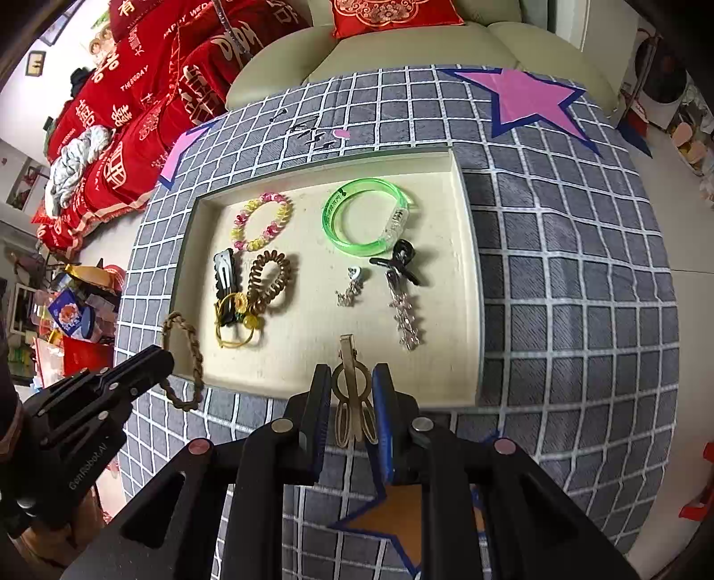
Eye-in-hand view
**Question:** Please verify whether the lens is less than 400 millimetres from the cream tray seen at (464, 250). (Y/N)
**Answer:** Y

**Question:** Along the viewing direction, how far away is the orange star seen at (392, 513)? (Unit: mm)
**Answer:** About 181 millimetres

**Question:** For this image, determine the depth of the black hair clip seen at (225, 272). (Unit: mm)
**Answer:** About 264 millimetres

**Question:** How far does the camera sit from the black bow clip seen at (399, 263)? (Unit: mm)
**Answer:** About 208 millimetres

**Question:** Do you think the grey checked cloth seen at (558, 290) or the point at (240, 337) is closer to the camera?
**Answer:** The grey checked cloth seen at (558, 290)

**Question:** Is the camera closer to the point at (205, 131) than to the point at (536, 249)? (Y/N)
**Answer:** N

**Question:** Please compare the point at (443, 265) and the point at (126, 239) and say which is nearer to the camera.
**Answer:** The point at (443, 265)

